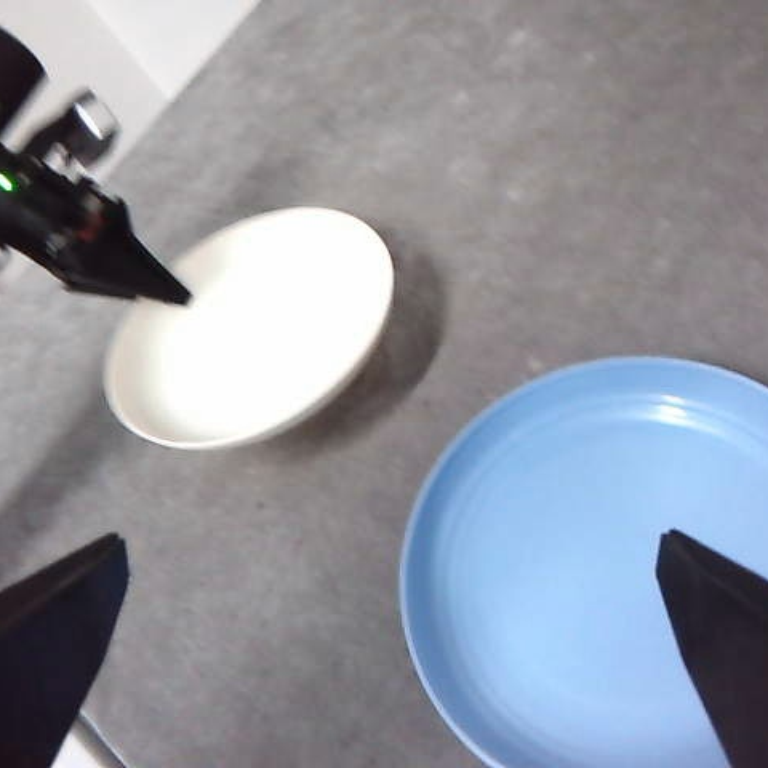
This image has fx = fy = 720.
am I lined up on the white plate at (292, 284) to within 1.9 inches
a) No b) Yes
a
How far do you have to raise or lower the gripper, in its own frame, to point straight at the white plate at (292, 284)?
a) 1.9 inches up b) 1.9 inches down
b
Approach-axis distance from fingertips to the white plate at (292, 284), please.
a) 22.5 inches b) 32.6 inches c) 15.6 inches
c
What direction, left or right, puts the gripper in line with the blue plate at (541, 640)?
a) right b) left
a
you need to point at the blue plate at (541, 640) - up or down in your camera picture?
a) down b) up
a
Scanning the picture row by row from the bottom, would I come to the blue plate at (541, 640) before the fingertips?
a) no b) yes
b
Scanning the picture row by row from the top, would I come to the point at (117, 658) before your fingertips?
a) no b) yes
a
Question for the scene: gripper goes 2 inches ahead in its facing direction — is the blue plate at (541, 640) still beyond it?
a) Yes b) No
a
